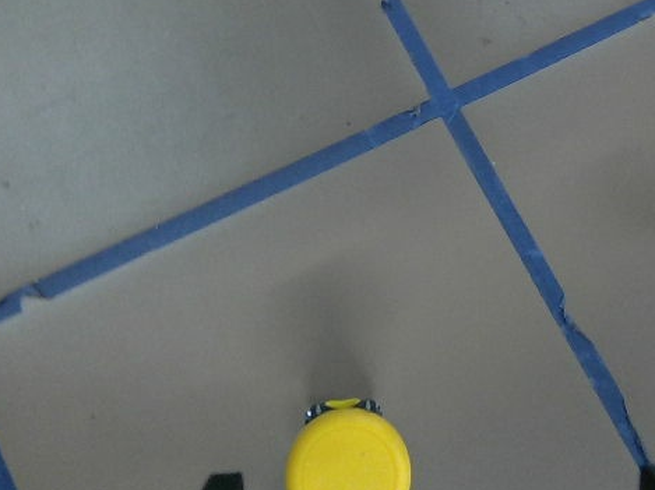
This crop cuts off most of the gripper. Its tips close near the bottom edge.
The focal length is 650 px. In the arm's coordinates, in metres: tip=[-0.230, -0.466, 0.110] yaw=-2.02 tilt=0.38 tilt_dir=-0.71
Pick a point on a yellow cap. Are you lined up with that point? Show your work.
Yellow cap: pixel (348, 461)
Going straight down, the gripper lands at: (415, 472)
Error right in the picture ≈ -0.021 m
Error up in the picture ≈ 0.003 m
Picture right, in the arm's axes = (cos(yaw), sin(yaw)) = (cos(-2.02), sin(-2.02)) = (-0.434, -0.901)
Picture up, in the arm's axes = (-sin(yaw), cos(yaw)) = (0.901, -0.434)
Move = error right * picture right + error up * picture up = -0.021 * (-0.434, -0.901) + 0.003 * (0.901, -0.434) = (0.012, 0.018) m
New position = tip + move = (-0.230, -0.466) + (0.012, 0.018) = (-0.218, -0.448) m
Distance to move = sqrt(0.012^2 + 0.018^2) = 0.022 m
Lined up (within 0.02 m)? 0.022 >= 0.02, so no
